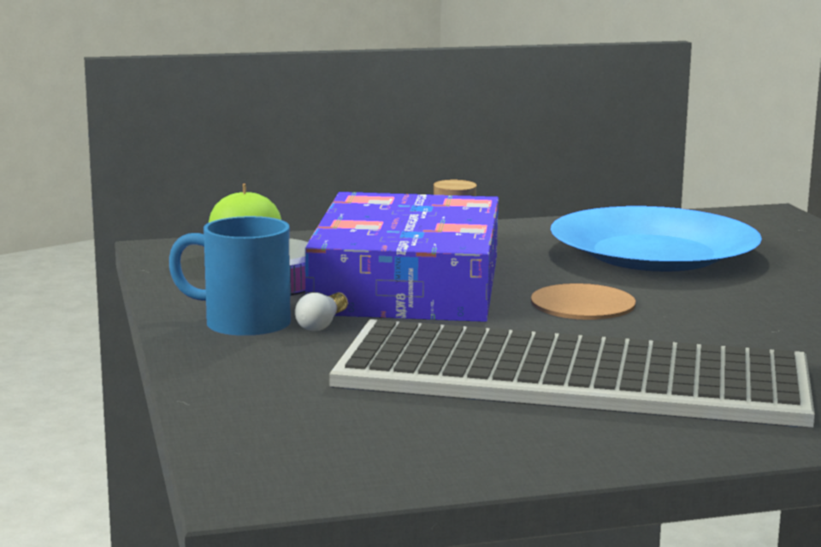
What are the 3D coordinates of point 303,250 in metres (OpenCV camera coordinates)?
(-0.099, -0.021, 1.366)

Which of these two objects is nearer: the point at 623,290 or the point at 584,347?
the point at 584,347

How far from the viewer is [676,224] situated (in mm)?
1560

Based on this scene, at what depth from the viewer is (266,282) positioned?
123.5 cm

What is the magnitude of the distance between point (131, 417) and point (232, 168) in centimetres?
35.2

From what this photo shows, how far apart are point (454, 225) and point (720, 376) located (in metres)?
0.33

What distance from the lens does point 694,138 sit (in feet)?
15.43

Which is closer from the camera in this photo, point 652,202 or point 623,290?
point 623,290

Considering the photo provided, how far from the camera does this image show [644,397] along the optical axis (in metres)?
1.08

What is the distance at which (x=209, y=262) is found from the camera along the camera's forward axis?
1.24 metres

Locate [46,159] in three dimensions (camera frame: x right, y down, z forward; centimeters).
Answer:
(-118.0, -37.0, 478.1)

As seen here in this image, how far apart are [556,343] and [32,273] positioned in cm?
362.9

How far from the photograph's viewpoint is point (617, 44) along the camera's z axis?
1930 mm

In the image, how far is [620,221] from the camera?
156.6cm

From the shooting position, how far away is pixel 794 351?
1.17m

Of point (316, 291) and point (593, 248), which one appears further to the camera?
point (593, 248)

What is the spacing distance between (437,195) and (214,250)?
323mm

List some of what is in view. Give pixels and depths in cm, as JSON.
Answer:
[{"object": "keyboard", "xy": [580, 373], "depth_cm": 111.6}, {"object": "bulb", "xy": [319, 309], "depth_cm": 123.8}]
